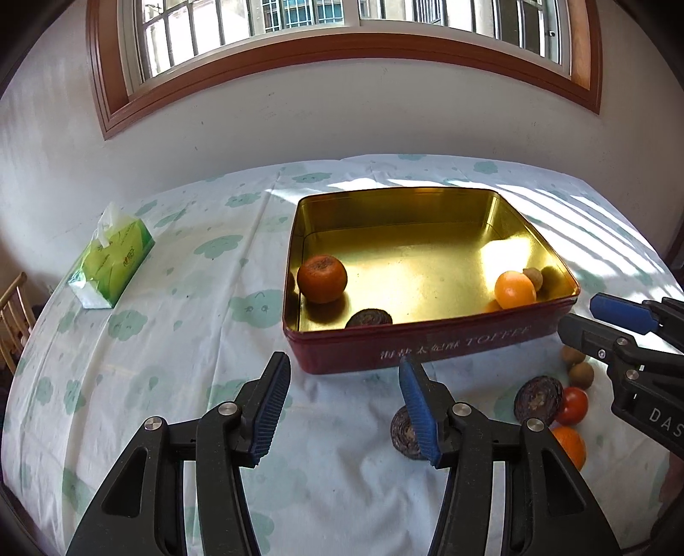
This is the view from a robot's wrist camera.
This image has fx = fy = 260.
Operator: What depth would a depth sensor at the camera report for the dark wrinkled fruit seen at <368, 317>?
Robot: ~185mm
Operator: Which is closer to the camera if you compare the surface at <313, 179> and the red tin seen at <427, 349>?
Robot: the red tin seen at <427, 349>
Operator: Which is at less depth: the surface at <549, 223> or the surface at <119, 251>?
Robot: the surface at <119, 251>
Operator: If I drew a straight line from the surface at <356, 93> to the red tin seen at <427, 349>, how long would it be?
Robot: ~580mm
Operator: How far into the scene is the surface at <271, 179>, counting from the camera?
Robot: ~436mm
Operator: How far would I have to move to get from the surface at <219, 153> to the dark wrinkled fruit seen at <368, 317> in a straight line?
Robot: ~635mm
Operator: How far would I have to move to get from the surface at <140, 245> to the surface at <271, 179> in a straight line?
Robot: ~255mm
